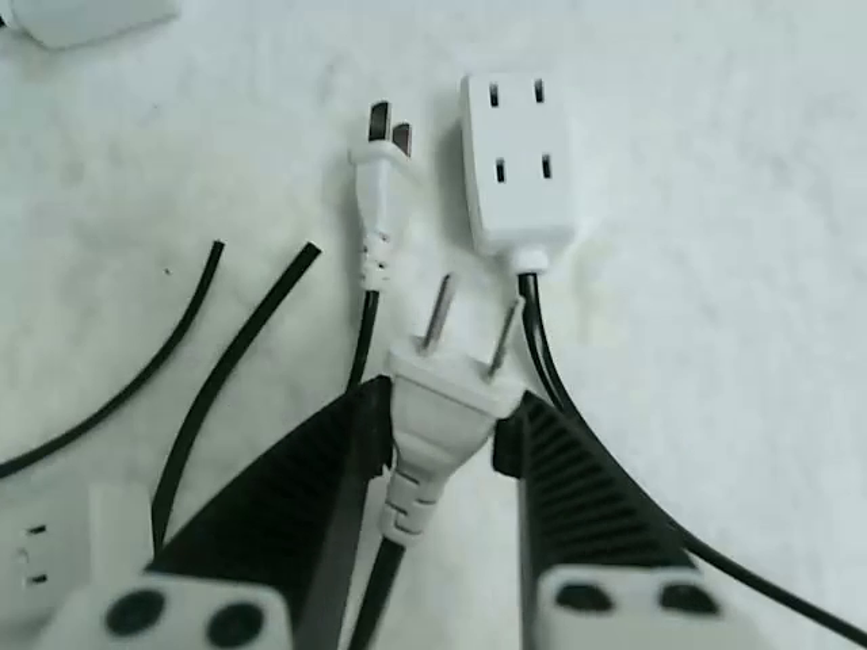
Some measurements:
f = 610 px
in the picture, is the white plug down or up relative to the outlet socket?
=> Down
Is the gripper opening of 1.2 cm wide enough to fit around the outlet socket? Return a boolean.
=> False
